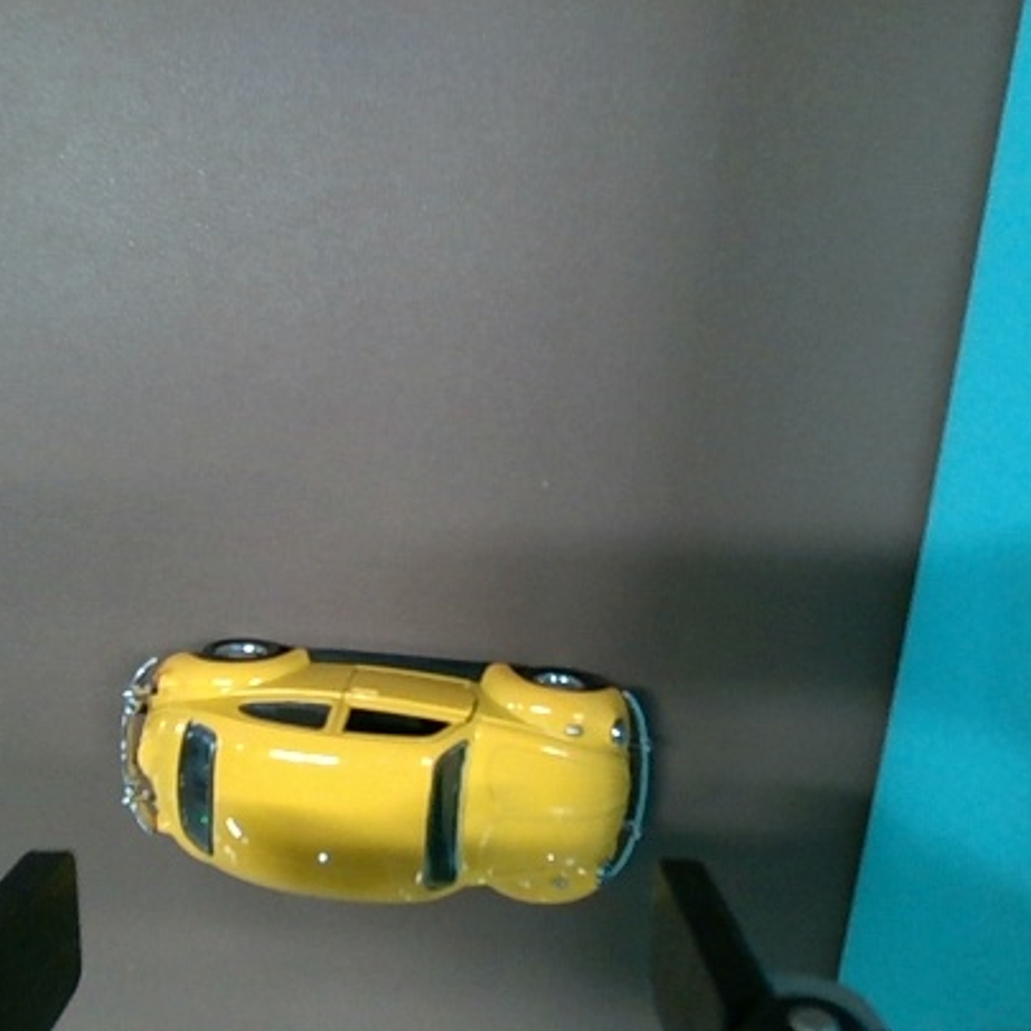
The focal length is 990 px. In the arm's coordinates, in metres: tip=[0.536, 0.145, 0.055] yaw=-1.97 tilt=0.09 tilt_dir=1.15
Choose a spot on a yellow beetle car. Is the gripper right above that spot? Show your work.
Yellow beetle car: at (361, 775)
Where the gripper would land: (383, 848)
Gap right in the image ≈ -0.005 m
Gap up in the image ≈ 0.013 m
Image right, in the arm's axes = (cos(yaw), sin(yaw)) = (cos(-1.97), sin(-1.97)) = (-0.389, -0.921)
Image up, in the arm's axes = (-sin(yaw), cos(yaw)) = (0.921, -0.389)
Move = gap right × image right + gap up × image up = -0.005 × (-0.389, -0.921) + 0.013 × (0.921, -0.389) = (0.014, 0.000) m
Goal = tip + move = (0.536, 0.145) + (0.014, 0.000) = (0.550, 0.145) m
Length of the move = √(0.014² + 0.000²) = 0.014 m
Lined up (within 0.02 m)? 0.014 < 0.02, so yes
